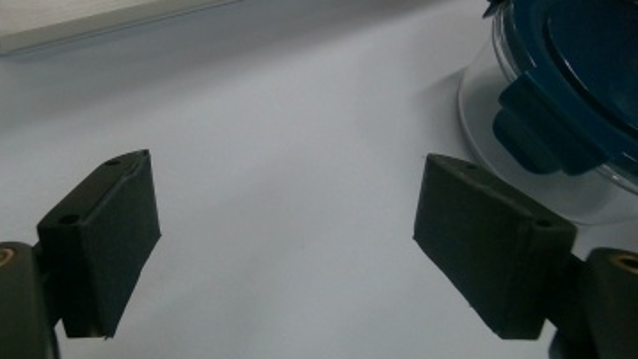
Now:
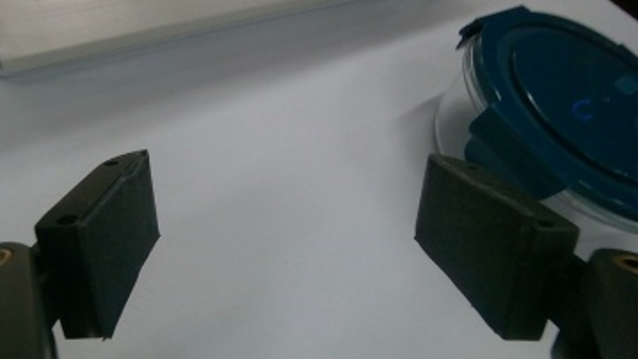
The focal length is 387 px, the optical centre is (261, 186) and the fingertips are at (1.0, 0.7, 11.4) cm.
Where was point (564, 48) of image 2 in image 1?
[604, 12]
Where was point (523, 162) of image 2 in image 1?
[559, 134]
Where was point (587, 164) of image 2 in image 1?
[631, 136]
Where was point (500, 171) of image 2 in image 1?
[532, 145]
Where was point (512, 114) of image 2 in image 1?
[548, 82]
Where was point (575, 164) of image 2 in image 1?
[618, 136]
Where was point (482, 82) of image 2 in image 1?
[514, 49]
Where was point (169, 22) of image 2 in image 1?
out of view
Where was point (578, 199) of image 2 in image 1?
[620, 173]
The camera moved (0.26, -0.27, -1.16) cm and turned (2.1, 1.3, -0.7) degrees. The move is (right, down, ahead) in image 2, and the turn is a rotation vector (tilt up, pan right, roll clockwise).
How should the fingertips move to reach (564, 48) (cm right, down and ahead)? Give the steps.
Same point in image 1: (604, 12)
Lens distortion: small
With the camera's turn undone = (604, 12) rotated by (-2.1, -1.3, 0.7) degrees = (586, 36)
Parallax in x = 586 − 564 = 22 px
Pixels from centre = 586 − 261 = 325 px
Depth = (focal length × move right − pixels from centre × move ahead) ÷ parallax = (387 × 0.26 − 325 × (-1.16)) ÷ 22 = (100.62 − (-377)) ÷ 22 = 477.62 ÷ 22 = 21.7 cm
Right of the camera ≈ 17.2 cm
Down from the camera ≈ -7.8 cm
From the fingertips = (right, down, depth) − fingertips = (17.2, -7.8, 21.7) − (1.0, 0.7, 11.4) = (16.2, -8.5, 10.3) cm
Between the fingers? no
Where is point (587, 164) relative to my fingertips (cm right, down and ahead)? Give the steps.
Same point in image 1: (631, 136)
Lens distortion: small
With the camera's turn undone = (631, 136) rotated by (-2.1, -1.3, 0.7) degrees = (614, 156)
Parallax in x = 614 − 587 = 27 px
Pixels from centre = 614 − 261 = 353 px
Depth = (focal length × move right − pixels from centre × move ahead) ÷ parallax = (387 × 0.26 − 353 × (-1.16)) ÷ 27 = (100.62 − (-409.48)) ÷ 27 = 510.1 ÷ 27 = 18.9 cm
Right of the camera ≈ 16.1 cm
Down from the camera ≈ -1.1 cm
From the fingertips = (right, down, depth) − fingertips = (16.1, -1.1, 18.9) − (1.0, 0.7, 11.4) = (15.1, -1.8, 7.5) cm
Between the fingers? no
